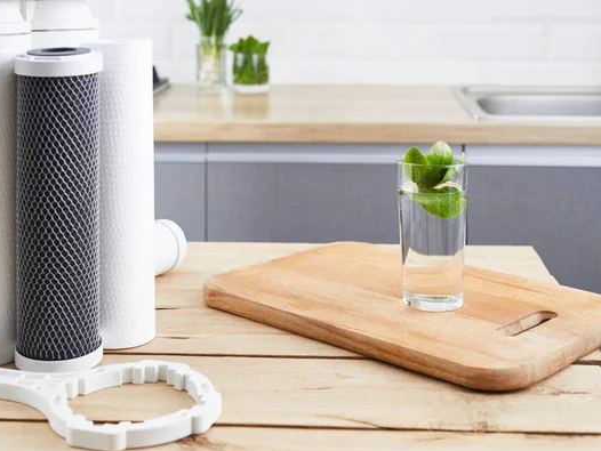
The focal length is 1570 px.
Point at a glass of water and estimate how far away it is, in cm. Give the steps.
Location: (432, 233)
Endpoints: (432, 164), (433, 311)
Size in pixels = sqrt((433 - 432)**2 + (311 - 164)**2) = 147 px
Actual size ~ 13.0 cm
Depth = focal length * actual size / size in pixels = 1570 * 13.0 / 147 = 138.8 cm
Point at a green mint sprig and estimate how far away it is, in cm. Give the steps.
Location: (434, 179)
Endpoints: (416, 147), (450, 218)
Size in pixels = sqrt((450 - 416)**2 + (218 - 147)**2) = 79 px
Actual size ~ 6.9 cm
Depth = focal length * actual size / size in pixels = 1570 * 6.9 / 79 = 137.1 cm
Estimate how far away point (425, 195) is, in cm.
139.0
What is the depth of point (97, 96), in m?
1.267
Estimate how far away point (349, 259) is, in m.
1.579
